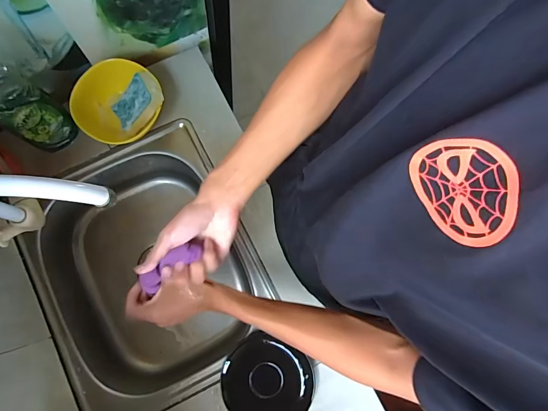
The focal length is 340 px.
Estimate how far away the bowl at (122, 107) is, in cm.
63.7
